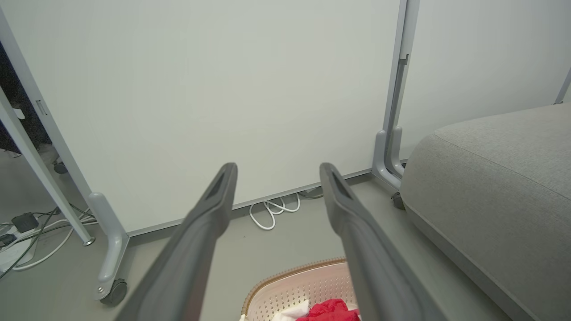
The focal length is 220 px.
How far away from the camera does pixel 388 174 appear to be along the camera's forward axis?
2.785 feet

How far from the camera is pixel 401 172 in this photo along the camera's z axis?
2.842 feet

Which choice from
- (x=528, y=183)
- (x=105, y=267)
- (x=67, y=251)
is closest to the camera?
(x=528, y=183)

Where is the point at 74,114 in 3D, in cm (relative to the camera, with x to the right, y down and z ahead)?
(-49.9, -9.2, 50.0)

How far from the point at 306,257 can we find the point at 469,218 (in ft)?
1.366

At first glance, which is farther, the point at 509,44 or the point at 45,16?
the point at 509,44

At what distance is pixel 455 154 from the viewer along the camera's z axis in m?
0.487

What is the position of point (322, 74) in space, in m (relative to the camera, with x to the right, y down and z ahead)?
(0.112, -0.236, 0.649)

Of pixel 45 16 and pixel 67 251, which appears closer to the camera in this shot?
pixel 45 16

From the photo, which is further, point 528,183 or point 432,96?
point 432,96

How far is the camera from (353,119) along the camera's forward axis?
0.754 meters

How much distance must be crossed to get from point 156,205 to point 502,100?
4.866 feet

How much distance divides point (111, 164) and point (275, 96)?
48.2cm

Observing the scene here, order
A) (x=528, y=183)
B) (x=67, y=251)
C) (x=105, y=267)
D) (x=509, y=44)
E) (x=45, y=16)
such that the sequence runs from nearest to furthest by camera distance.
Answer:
1. (x=528, y=183)
2. (x=45, y=16)
3. (x=105, y=267)
4. (x=67, y=251)
5. (x=509, y=44)

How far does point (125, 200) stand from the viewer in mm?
628

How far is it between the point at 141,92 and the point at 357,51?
0.605 meters

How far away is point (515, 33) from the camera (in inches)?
31.79

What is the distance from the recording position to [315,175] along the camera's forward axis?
80.7 cm

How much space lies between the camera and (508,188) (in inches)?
15.06

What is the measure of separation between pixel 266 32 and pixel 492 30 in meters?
0.862

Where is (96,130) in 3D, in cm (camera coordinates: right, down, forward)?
(-46.7, -5.7, 52.9)

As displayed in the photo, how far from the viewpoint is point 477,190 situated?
0.433 metres

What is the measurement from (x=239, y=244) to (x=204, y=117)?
41.4cm
